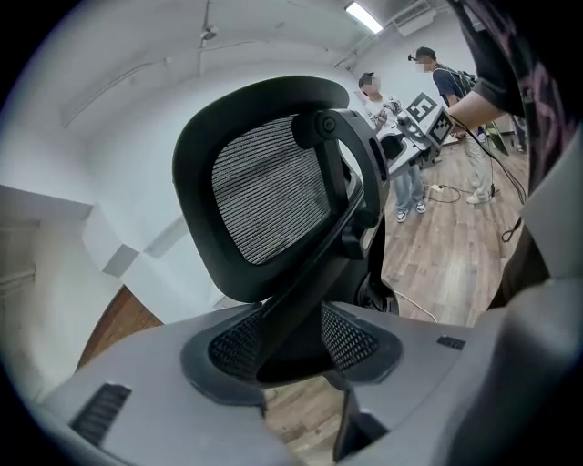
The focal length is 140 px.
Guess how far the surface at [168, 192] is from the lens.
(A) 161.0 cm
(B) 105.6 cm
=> (B) 105.6 cm
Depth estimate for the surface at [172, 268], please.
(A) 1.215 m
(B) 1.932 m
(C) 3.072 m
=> (A) 1.215 m
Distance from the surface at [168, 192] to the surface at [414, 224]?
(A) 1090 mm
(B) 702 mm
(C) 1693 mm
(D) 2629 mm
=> (D) 2629 mm
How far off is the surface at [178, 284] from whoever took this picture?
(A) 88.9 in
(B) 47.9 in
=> (B) 47.9 in
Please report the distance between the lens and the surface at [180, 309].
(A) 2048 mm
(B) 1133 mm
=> (B) 1133 mm
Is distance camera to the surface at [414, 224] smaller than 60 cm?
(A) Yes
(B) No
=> (B) No
